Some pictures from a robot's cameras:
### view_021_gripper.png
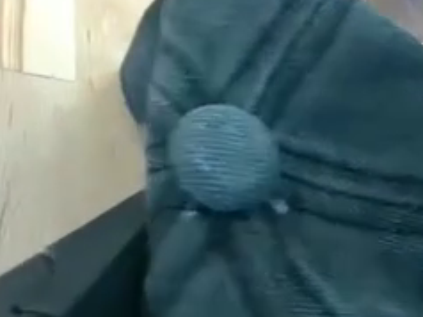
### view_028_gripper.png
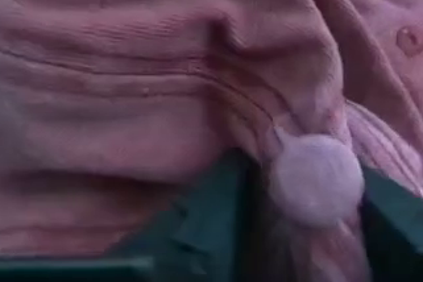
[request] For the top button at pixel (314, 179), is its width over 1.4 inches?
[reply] no
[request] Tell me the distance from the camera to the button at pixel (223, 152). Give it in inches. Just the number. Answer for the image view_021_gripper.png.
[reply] 3
